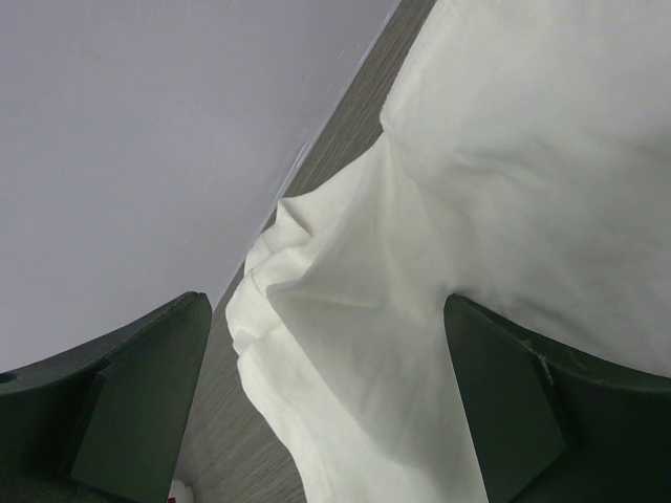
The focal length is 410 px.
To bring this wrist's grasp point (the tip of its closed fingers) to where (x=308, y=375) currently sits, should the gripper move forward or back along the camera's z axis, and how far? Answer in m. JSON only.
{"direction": "forward", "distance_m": 0.050}

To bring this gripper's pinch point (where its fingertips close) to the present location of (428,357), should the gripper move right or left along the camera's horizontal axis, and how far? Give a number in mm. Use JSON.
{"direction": "right", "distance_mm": 37}

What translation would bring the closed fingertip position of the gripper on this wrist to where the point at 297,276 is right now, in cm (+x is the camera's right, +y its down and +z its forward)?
(-1.6, -0.7, 5.0)

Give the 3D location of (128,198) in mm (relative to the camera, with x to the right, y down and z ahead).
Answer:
(-116, -31, 229)

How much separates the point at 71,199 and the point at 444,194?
191mm

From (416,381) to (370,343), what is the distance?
2.3cm

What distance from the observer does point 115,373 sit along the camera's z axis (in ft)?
0.279

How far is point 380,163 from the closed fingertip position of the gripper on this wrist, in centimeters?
5.9

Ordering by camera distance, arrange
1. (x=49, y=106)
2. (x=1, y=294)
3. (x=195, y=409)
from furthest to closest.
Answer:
(x=195, y=409), (x=1, y=294), (x=49, y=106)

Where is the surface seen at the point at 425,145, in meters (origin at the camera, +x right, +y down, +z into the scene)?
(0.030, -0.037, 0.140)

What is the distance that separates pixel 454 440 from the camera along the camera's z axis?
0.478 feet

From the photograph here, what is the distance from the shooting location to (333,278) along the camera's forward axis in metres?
0.167

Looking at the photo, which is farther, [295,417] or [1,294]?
[1,294]

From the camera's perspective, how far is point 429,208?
0.149 m

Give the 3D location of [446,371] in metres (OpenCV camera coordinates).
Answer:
(0.040, 0.042, 0.148)

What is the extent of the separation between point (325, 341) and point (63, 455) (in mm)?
105

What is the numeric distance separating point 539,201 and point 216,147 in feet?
0.548

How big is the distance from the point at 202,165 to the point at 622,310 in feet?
0.666

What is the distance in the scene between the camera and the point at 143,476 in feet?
0.321

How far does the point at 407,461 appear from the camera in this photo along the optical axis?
5.98 inches

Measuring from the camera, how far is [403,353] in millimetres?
156

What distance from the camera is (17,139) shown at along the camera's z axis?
178mm

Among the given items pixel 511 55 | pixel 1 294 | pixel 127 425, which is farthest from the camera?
pixel 1 294

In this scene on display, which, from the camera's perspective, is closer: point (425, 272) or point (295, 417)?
point (425, 272)

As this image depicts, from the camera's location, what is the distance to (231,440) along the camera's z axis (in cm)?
32.7

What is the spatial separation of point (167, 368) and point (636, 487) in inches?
4.10
